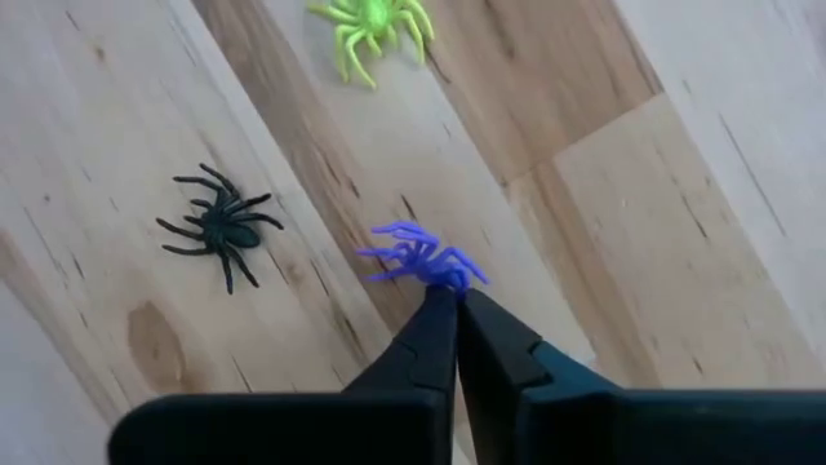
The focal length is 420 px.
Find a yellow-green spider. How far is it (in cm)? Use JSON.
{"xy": [372, 21], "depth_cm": 8.1}
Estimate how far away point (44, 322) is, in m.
0.100
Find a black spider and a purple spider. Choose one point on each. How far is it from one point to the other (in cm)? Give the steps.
Black spider: at (217, 226), depth ≈ 9.1 cm
Purple spider: at (420, 260), depth ≈ 8.9 cm
Gap across the image ≈ 4.5 cm
Depth gap = 9.1 - 8.9 = 0.2 cm
Total distance = √(gap across the image² + depth gap²) = √(4.5² + 0.2²) = 4.5 cm
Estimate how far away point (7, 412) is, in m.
0.106
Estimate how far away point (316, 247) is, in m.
0.091
